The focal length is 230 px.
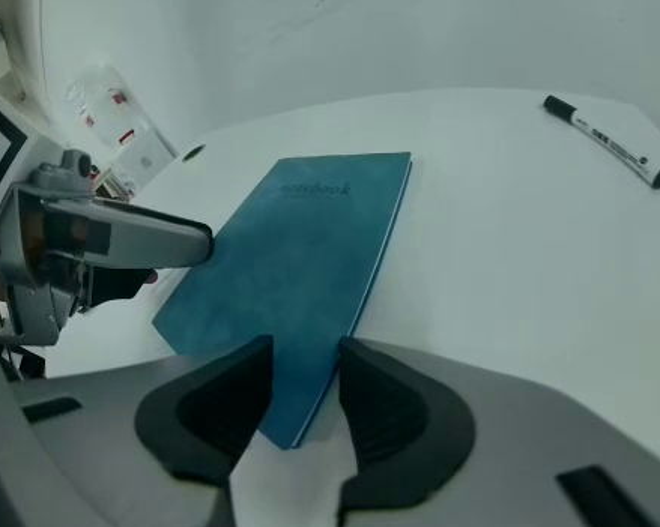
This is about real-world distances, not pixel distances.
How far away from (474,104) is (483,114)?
0.033m

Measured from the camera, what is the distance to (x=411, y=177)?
0.173 m

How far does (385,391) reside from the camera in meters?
0.077

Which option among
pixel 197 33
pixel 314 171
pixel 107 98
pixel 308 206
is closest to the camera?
pixel 308 206

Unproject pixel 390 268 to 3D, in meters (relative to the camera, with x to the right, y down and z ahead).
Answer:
(0.037, 0.003, 0.139)

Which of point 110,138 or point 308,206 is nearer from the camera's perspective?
point 308,206

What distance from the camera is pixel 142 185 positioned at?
38.36 inches

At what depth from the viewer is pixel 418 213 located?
154 mm

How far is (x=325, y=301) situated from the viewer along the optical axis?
0.439ft

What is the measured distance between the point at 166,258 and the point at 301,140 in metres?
0.239

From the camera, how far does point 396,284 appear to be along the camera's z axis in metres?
0.132

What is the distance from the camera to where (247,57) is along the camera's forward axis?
453mm

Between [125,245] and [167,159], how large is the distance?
1399mm

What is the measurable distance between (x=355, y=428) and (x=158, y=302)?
0.193 metres

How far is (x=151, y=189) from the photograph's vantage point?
39.7cm

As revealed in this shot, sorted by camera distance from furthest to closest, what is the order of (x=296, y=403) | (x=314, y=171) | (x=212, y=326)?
(x=314, y=171) → (x=212, y=326) → (x=296, y=403)

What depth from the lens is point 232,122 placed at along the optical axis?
68.6 cm

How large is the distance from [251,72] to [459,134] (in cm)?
63.2

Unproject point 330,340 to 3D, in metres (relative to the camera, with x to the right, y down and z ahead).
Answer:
(0.000, 0.043, 0.126)

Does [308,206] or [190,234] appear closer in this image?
[190,234]

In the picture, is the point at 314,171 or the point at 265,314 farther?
the point at 314,171

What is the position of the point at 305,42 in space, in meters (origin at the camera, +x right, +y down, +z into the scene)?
(-0.044, -0.516, 0.381)

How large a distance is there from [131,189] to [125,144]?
12.74 inches
